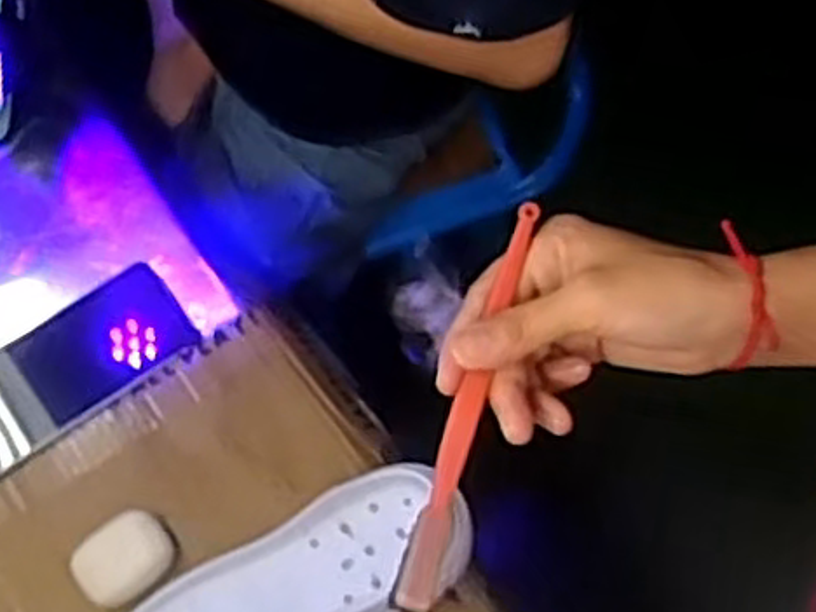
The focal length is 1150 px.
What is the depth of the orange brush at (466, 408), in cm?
44.9
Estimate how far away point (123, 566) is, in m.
0.684
